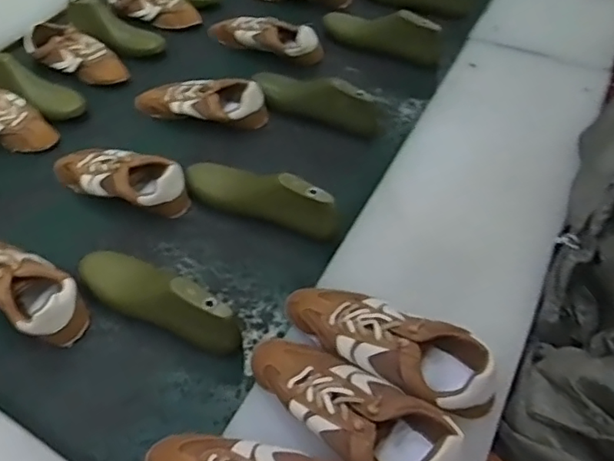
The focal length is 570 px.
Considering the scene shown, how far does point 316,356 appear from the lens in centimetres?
65.0

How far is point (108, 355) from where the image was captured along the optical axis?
0.698m

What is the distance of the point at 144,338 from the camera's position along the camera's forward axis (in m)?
0.712

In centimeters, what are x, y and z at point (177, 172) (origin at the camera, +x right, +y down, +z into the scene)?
(-20.1, -9.0, 85.1)

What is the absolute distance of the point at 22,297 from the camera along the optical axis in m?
0.737

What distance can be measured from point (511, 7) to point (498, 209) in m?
0.575

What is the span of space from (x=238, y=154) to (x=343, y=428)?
531mm

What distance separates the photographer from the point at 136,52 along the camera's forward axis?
1128 millimetres

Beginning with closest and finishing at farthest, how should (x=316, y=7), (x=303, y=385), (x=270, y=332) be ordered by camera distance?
(x=303, y=385) → (x=270, y=332) → (x=316, y=7)

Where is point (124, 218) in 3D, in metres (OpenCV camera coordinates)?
(-0.295, -0.020, 0.881)

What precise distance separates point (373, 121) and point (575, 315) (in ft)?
1.321

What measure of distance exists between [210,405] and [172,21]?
2.861 ft

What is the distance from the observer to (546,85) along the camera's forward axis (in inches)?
43.04

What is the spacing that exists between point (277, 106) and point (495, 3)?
535mm

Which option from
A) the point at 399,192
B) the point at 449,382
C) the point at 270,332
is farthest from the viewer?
the point at 399,192

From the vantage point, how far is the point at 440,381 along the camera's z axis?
0.687 meters

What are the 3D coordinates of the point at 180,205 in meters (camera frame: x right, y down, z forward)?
(-0.202, -0.039, 0.882)

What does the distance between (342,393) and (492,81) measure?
0.695 metres

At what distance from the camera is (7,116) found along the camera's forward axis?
3.059ft

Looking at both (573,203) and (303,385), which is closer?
(303,385)

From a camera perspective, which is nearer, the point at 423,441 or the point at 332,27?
the point at 423,441

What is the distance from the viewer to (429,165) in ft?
3.080

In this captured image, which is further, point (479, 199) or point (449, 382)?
point (479, 199)
